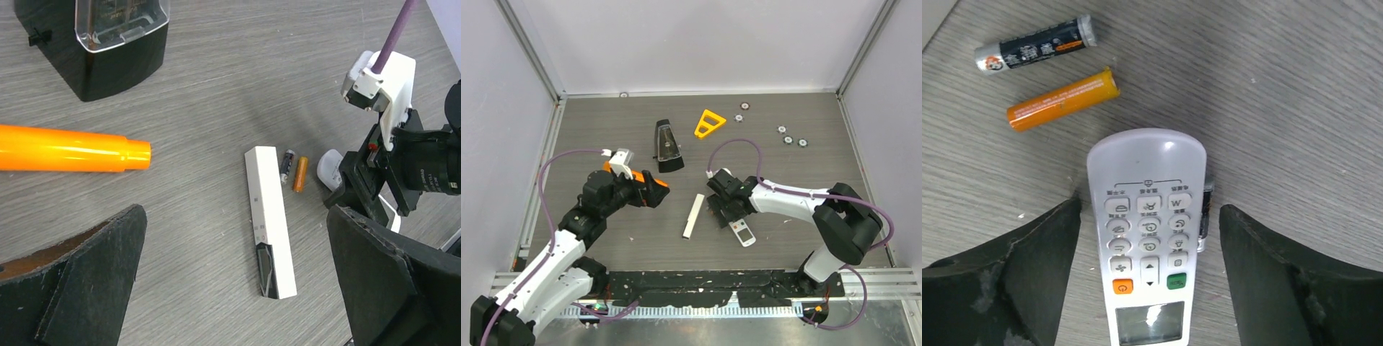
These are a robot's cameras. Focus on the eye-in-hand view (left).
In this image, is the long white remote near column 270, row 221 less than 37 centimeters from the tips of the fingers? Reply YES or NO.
YES.
